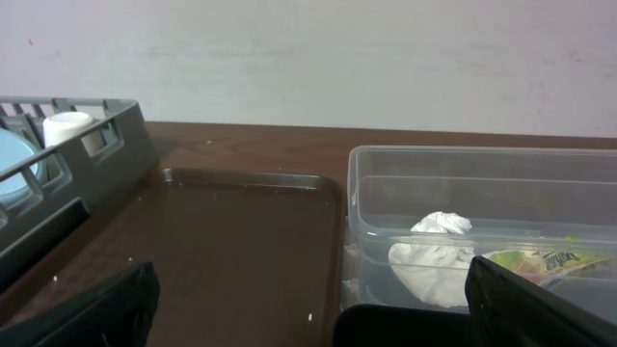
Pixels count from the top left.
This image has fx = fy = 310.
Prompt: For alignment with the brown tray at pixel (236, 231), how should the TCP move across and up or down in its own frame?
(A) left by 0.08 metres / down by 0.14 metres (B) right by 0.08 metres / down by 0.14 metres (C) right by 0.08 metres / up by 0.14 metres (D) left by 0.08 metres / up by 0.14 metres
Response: (A)

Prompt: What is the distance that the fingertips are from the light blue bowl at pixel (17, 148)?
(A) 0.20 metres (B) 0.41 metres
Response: (B)

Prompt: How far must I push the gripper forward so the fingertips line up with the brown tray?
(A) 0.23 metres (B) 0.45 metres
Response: (A)

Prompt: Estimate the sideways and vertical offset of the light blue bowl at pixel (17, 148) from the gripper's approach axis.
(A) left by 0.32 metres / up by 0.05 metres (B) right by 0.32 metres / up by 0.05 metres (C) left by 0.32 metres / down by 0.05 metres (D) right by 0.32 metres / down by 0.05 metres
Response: (C)

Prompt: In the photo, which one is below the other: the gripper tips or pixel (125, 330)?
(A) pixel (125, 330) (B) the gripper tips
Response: (A)

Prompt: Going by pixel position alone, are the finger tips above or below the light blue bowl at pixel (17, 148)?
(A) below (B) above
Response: (A)

